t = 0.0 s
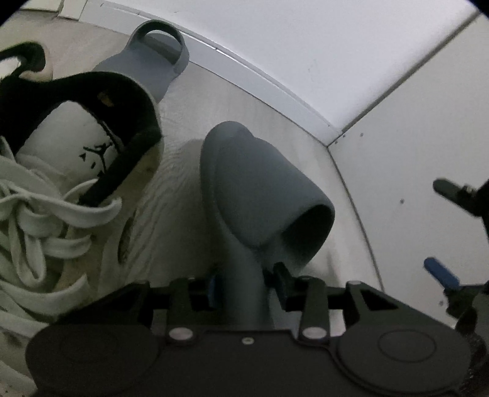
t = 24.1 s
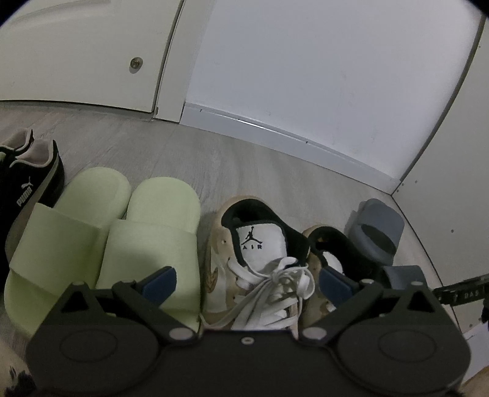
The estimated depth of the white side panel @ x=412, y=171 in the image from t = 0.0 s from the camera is 0.341 metres.
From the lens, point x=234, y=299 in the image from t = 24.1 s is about 0.179 metres away.
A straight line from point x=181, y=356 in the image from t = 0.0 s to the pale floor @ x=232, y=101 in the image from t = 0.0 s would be 0.318 metres long.
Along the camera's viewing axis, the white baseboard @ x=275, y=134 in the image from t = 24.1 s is 0.540 metres out.
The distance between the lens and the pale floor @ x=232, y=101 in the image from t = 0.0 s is 0.298 metres.
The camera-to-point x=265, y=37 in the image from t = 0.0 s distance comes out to 0.367 metres.
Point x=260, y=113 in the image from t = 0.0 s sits 0.333 metres from the camera.
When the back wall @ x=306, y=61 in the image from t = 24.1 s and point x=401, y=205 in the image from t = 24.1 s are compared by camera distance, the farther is point x=401, y=205 in the image from t = 24.1 s.
